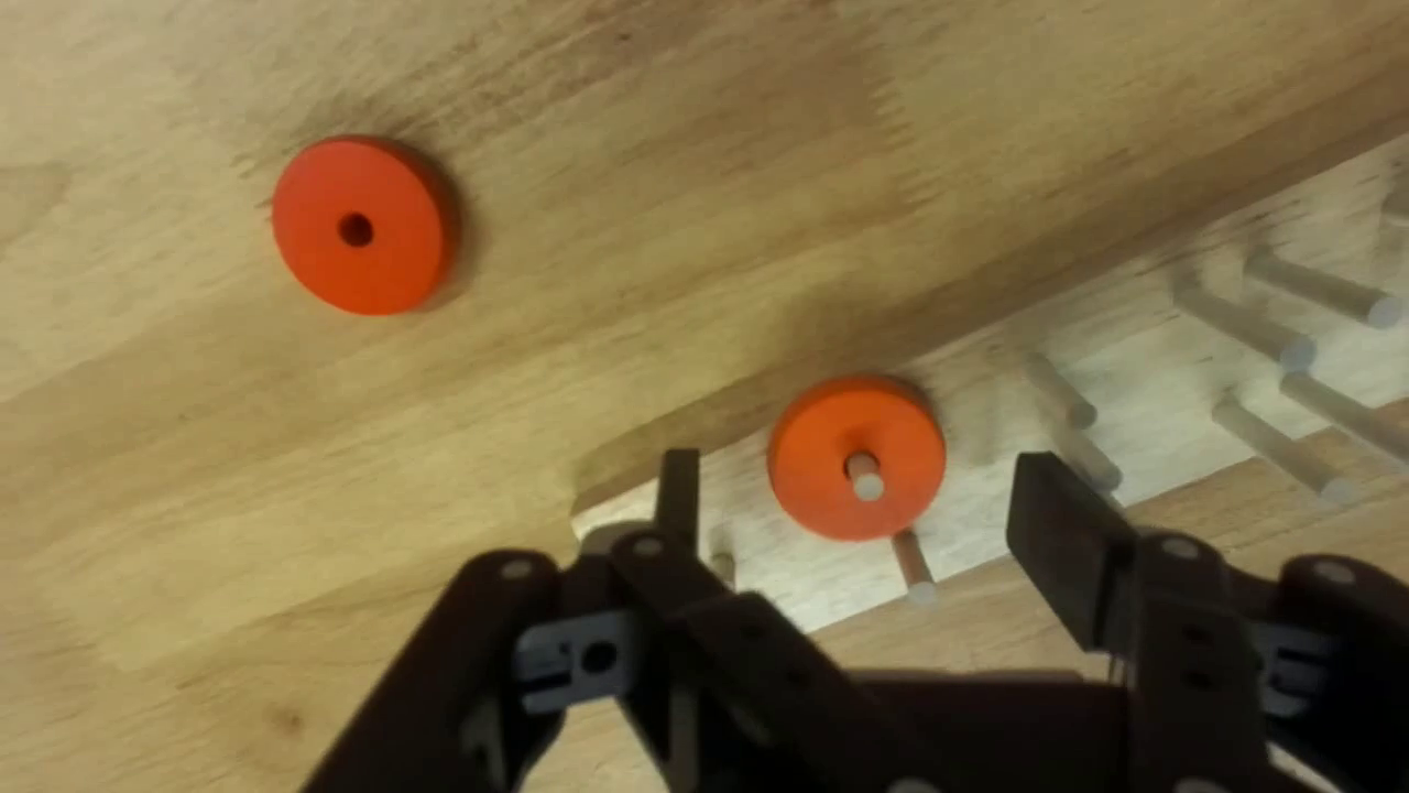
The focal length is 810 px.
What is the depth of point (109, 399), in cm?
19.4
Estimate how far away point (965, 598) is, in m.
0.207
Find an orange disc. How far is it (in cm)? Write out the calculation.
Position in the image: (825, 495)
Edge pixels: (767, 468), (944, 448)
Size in the image = sqrt((944 - 767)^2 + (468 - 448)^2) = 178 px
True size: about 3.8 cm
Distance = focal length * true size / size in the image = 810 * 3.8 / 178 = 17.3 cm
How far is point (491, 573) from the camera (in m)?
0.111
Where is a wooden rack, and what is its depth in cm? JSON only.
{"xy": [815, 589], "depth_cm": 19.4}
